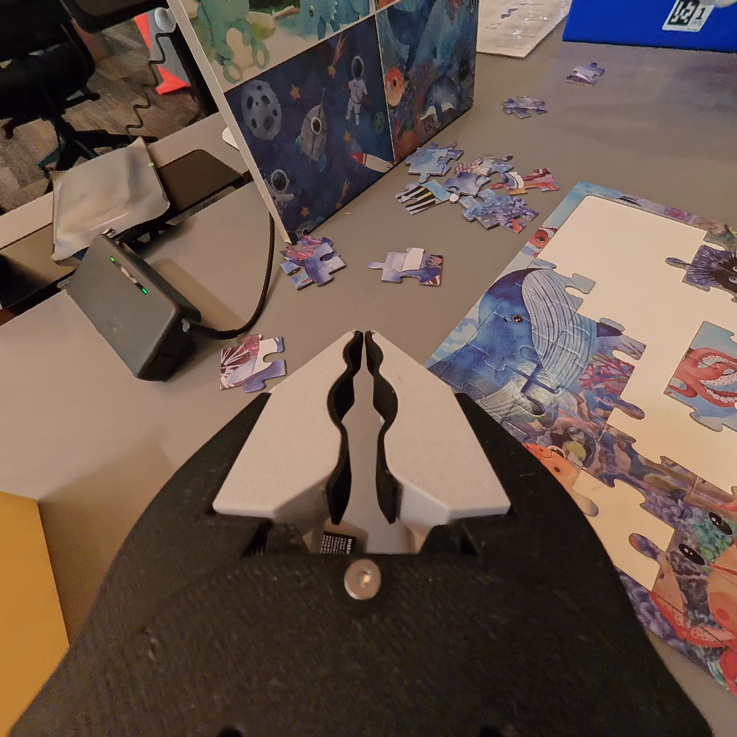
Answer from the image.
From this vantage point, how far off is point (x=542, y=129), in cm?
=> Measured from the camera, point (x=542, y=129) is 34.0cm away.
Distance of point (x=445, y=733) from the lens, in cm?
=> In camera coordinates, point (x=445, y=733) has a depth of 3.7cm.
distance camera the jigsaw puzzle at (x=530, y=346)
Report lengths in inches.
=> The camera is separated from the jigsaw puzzle at (x=530, y=346) by 8.4in.
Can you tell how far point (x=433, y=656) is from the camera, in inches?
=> The distance from the camera to point (x=433, y=656) is 1.7in.
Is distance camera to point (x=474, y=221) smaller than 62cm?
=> yes
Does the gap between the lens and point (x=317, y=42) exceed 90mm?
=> yes
